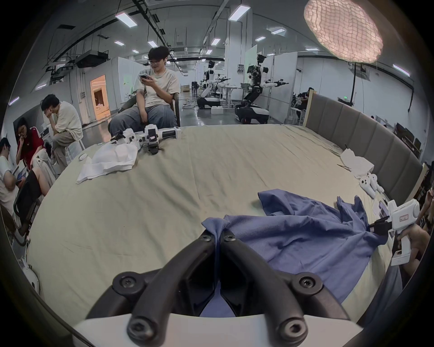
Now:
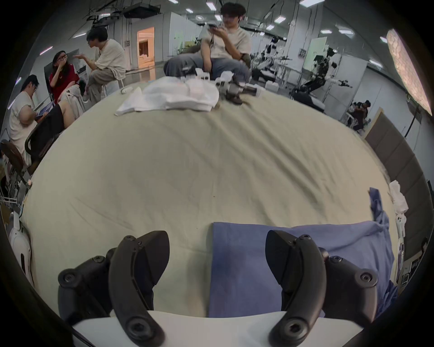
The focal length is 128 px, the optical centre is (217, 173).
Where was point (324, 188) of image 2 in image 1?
[207, 203]
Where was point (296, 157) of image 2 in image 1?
[185, 186]
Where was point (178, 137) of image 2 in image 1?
[110, 195]
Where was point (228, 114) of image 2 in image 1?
[142, 167]
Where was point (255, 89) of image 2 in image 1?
[174, 132]
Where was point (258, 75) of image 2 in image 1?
[203, 103]
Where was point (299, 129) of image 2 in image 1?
[202, 156]
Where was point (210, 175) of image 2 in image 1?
[123, 215]
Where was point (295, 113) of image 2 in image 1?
[207, 141]
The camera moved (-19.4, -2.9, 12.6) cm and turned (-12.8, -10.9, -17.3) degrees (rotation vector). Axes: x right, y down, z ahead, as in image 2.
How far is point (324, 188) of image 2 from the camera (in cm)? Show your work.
Match in image 1: (207, 203)
Lens distortion: too large to triangulate
Depth ≈ 20.4 cm
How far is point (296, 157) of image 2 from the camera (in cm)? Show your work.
Match in image 1: (185, 186)
Lens distortion: too large to triangulate
Depth ≈ 25.1 cm
